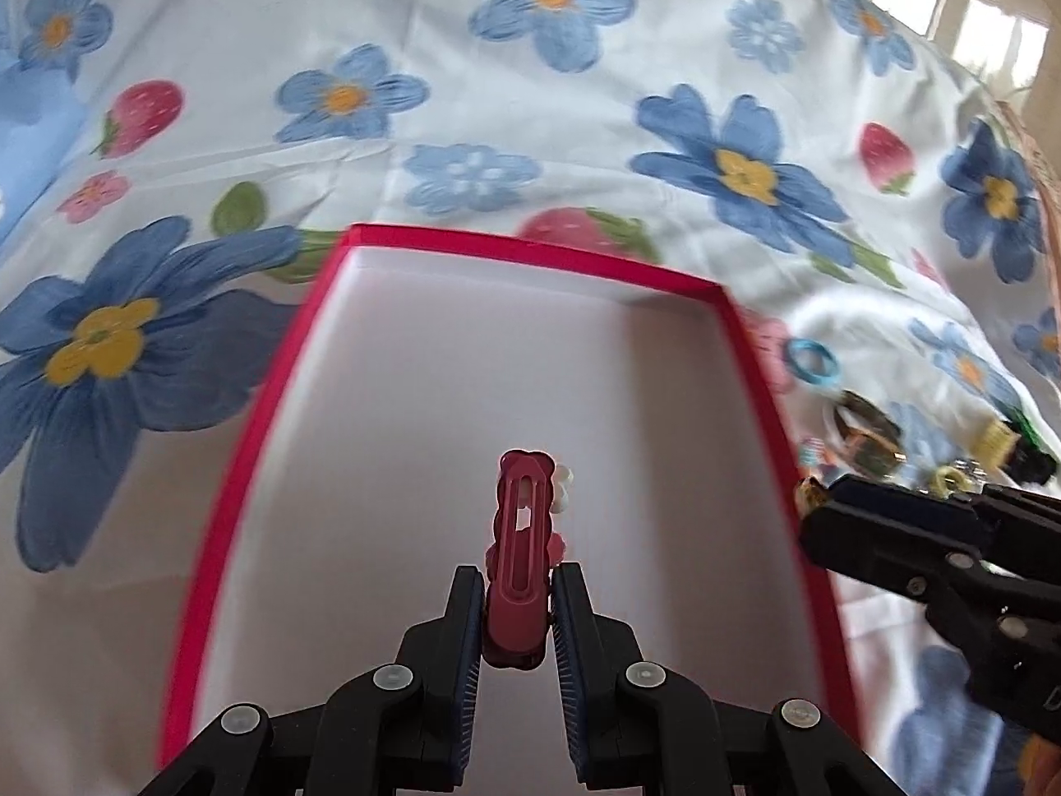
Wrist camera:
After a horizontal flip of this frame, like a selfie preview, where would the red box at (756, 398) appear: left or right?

Left.

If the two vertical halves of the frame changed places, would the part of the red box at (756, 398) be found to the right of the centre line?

No.

